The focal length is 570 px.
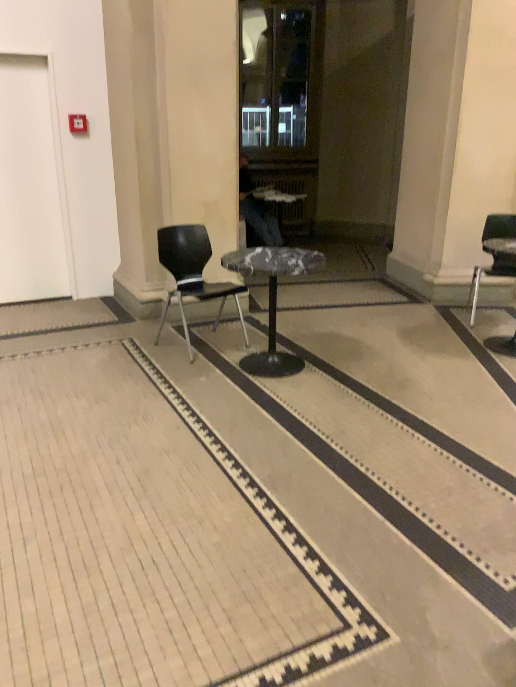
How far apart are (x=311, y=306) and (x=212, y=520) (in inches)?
112

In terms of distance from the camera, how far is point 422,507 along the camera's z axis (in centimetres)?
230

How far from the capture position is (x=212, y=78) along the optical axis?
13.7ft

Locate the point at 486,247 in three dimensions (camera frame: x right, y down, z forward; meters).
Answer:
(1.81, -0.70, 4.50)

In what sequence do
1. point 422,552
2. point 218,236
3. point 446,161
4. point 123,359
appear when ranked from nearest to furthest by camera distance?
point 422,552 → point 123,359 → point 218,236 → point 446,161

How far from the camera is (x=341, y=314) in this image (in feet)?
15.3

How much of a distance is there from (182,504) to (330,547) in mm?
622

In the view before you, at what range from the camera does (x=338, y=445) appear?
275 cm

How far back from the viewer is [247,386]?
133 inches

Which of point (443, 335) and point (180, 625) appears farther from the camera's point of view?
point (443, 335)

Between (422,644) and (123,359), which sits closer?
(422,644)

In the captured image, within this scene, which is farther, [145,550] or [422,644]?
[145,550]

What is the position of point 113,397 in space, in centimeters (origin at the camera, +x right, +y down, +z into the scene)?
(-82, 35, 323)

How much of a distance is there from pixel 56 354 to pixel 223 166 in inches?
74.7

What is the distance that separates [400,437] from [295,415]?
1.81 feet

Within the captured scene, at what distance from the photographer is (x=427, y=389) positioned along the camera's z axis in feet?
11.1

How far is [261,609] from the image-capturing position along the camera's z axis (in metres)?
1.80

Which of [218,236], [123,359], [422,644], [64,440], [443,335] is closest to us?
[422,644]

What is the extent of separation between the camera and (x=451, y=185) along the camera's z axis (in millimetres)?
4914

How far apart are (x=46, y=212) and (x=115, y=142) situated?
0.96m

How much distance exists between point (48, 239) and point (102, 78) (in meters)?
1.42

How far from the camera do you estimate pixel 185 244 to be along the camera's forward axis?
406cm

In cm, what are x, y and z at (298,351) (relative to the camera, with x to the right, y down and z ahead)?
(28, 11, 390)
